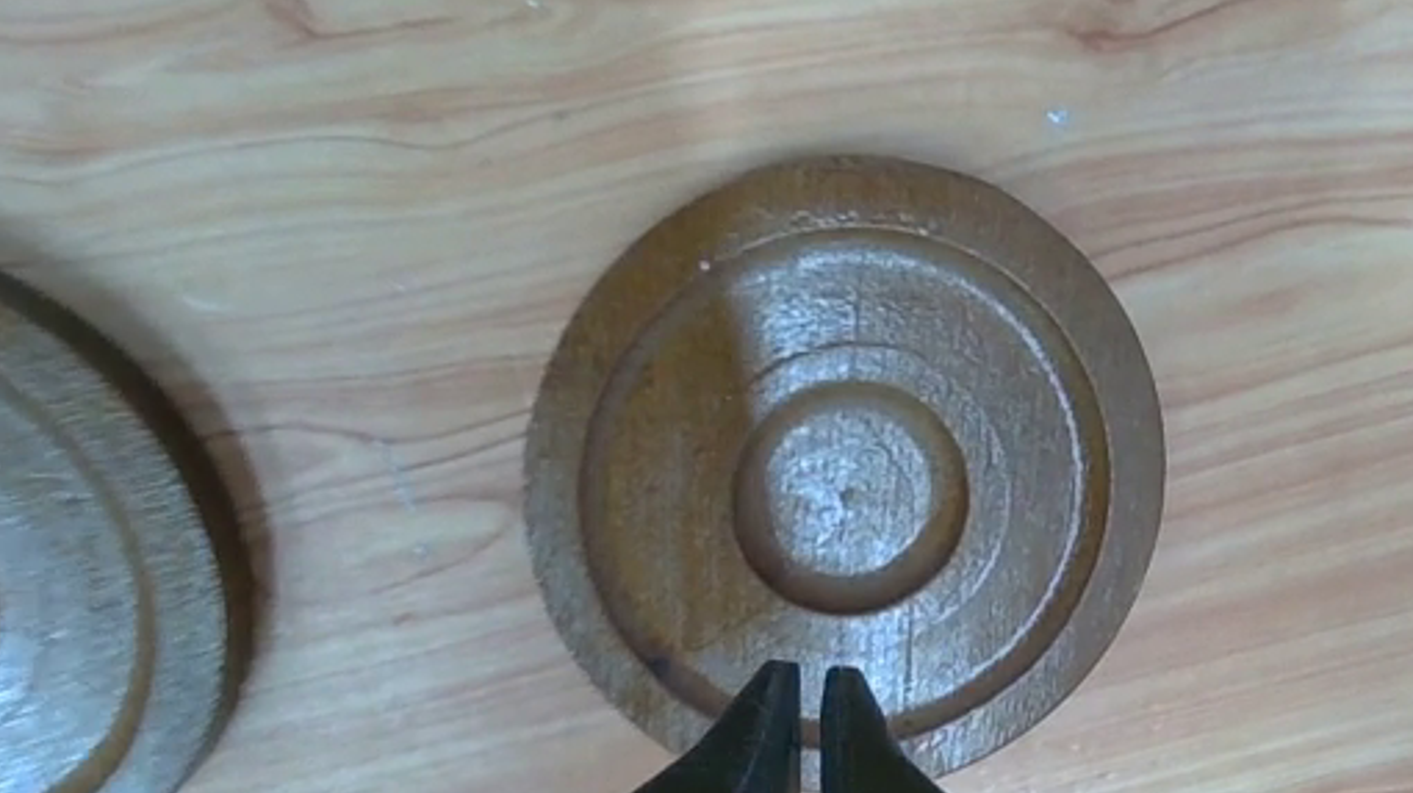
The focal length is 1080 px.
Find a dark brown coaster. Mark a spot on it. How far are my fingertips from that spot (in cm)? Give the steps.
Where the fingertips would meet: pixel (809, 695), depth ≈ 14.9 cm
Dark brown coaster: pixel (849, 408), depth ≈ 18.0 cm
Ahead = object depth - fingertip depth = 18.0 - 14.9 = 3.1 cm
Right of the fingertips ≈ 0.5 cm
Down from the fingertips ≈ -4.3 cm
Total distance = √(ahead² + right² + down²) = √(3.1² + 0.5² + (-4.3)²) = 5.3 cm
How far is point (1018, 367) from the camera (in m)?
0.18
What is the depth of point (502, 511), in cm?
18.3
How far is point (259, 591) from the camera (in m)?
0.18
